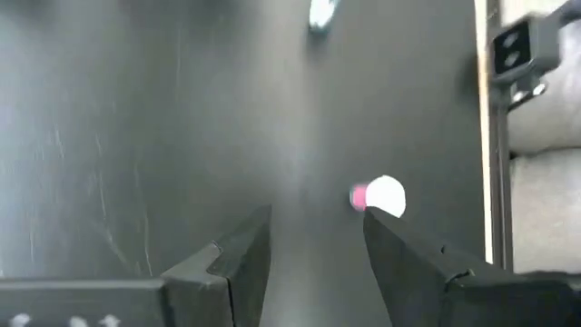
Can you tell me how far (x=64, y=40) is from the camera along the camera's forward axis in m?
0.257

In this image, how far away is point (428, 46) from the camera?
0.925 ft

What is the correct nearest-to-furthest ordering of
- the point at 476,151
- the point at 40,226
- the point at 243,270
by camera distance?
the point at 243,270 → the point at 40,226 → the point at 476,151

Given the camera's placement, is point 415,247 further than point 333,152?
No

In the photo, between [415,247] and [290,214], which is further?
[290,214]

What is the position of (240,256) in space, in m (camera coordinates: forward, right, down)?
(0.067, -0.012, 0.021)

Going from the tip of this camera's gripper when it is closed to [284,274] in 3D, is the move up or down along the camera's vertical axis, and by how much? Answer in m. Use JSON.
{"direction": "down", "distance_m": 0.075}

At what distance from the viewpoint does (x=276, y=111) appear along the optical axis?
0.266m

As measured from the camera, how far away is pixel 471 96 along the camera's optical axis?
0.924 feet

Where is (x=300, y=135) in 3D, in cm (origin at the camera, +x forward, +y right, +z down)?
(26.6, 0.7, -2.8)

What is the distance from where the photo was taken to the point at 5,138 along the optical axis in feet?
0.809

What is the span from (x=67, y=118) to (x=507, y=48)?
1.278 feet

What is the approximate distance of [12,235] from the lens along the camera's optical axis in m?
0.241

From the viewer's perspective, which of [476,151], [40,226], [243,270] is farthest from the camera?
[476,151]

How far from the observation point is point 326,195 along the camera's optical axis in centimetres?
26.4

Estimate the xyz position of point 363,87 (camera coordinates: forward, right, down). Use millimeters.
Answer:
(274, 66, -73)

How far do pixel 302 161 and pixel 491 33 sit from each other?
0.227 m

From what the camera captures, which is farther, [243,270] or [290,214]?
[290,214]

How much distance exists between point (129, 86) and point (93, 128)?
0.156 feet

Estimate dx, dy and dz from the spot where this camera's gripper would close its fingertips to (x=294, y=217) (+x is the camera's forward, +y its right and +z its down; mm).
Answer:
(150, -9, 26)

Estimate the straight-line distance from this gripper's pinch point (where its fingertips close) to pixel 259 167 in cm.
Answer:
15.8

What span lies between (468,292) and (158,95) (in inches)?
10.60

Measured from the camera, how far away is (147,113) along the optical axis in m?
0.257

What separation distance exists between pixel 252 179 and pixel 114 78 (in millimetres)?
151

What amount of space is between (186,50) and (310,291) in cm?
24.1

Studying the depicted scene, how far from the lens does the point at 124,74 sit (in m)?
0.258

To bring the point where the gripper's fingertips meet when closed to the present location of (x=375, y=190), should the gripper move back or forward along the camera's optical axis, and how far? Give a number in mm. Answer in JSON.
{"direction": "forward", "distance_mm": 98}
